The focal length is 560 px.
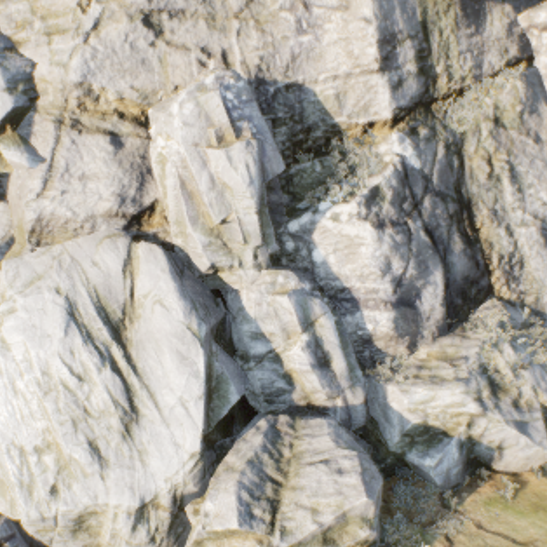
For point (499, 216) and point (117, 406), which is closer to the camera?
point (117, 406)

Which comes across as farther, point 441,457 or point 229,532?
point 441,457

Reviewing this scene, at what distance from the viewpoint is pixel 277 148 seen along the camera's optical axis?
1296 centimetres

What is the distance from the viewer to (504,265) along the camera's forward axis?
14.5m

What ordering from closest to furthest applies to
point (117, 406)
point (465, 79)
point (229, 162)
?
point (117, 406), point (229, 162), point (465, 79)

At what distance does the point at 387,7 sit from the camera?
43.3 feet

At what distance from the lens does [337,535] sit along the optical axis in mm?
9735

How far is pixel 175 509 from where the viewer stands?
10261 millimetres

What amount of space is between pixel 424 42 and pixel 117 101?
23.6 ft

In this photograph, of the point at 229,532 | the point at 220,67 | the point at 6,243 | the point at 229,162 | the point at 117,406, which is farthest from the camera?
the point at 220,67

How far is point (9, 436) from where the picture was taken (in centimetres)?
1031

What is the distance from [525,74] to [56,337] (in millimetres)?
12577

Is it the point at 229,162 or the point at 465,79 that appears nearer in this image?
the point at 229,162

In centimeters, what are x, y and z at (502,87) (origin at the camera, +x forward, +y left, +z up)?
(1448, -530, 434)

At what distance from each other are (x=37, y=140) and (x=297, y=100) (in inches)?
232

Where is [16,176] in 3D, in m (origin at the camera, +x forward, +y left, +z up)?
(11.81, 5.71, 2.11)

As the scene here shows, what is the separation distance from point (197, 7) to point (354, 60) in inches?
145

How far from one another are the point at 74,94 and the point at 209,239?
4537mm

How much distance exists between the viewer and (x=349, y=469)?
9.84m

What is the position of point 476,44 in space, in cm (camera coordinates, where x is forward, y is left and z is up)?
(1430, -462, 532)

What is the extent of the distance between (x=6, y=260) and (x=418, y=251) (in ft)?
30.1

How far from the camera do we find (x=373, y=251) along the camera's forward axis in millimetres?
12626

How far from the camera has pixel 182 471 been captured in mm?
10173
